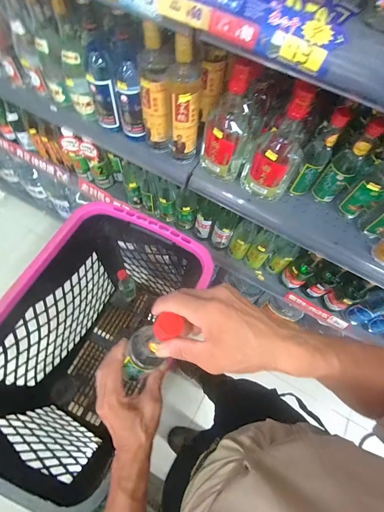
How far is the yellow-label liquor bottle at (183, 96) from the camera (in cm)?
58.3
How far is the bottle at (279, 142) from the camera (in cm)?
56.1
